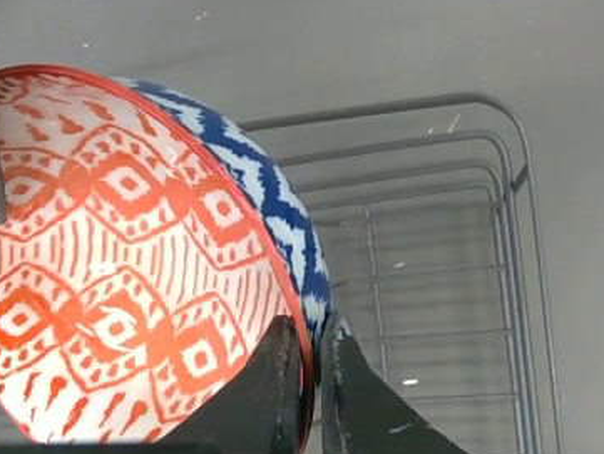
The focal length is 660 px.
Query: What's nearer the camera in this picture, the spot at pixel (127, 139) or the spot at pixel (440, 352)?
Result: The spot at pixel (127, 139).
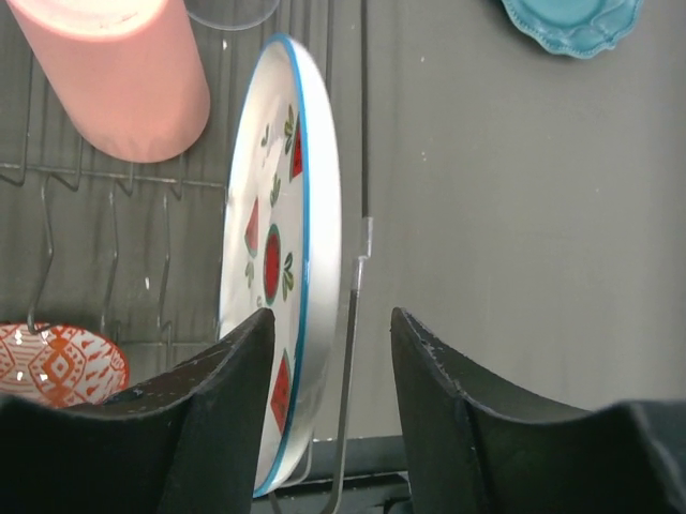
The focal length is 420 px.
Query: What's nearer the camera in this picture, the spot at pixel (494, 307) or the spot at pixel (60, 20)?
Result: The spot at pixel (60, 20).
